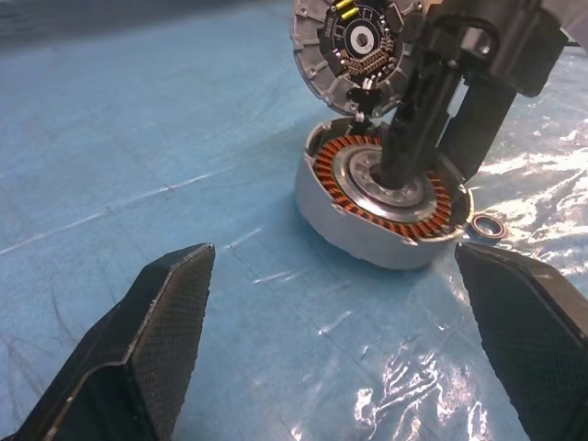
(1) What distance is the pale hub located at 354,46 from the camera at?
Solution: 18.7 centimetres.
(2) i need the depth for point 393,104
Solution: 19.7 centimetres.
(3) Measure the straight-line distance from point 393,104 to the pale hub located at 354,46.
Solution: 3.7 centimetres.
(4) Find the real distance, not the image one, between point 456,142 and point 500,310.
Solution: 13.5 centimetres.
